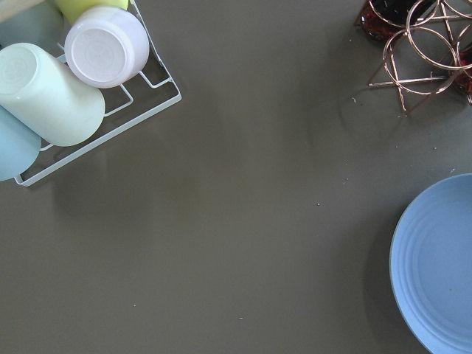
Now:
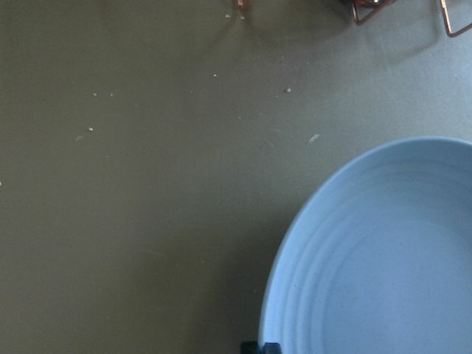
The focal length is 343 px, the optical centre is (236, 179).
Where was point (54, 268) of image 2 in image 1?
[343, 236]
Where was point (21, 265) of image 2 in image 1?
[330, 235]
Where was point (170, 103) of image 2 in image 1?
[378, 163]
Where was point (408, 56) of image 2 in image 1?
out of view
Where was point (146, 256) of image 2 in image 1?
[378, 231]
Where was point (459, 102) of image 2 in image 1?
out of view
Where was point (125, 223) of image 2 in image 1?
[367, 217]
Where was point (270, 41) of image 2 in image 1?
[422, 124]
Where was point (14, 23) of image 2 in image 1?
[312, 139]
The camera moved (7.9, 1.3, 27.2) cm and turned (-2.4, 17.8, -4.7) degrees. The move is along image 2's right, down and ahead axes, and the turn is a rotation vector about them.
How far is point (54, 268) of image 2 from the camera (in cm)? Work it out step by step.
In image 1: (343, 236)
Lens distortion: small
Without the rotation = (343, 236) rotated by (2.4, -17.8, 4.7) degrees = (229, 223)
Disparity in x = 229 - 54 = 175 px
Pixels from centre = 229 - 236 = -7 px
Depth = (focal length × move right - pixels from centre × move ahead) / disparity = (343 × 7.9 - (-7) × 27.2) / 175 = (2709.7 - (-190.4)) / 175 = 2900.1 / 175 = 16.6 cm
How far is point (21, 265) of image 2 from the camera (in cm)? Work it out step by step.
In image 1: (330, 235)
Lens distortion: small
Without the rotation = (330, 235) rotated by (2.4, -17.8, 4.7) degrees = (217, 222)
Disparity in x = 217 - 21 = 196 px
Pixels from centre = 217 - 236 = -19 px
Depth = (focal length × move right - pixels from centre × move ahead) / disparity = (343 × 7.9 - (-19) × 27.2) / 196 = (2709.7 - (-516.8)) / 196 = 3226.5 / 196 = 16.5 cm
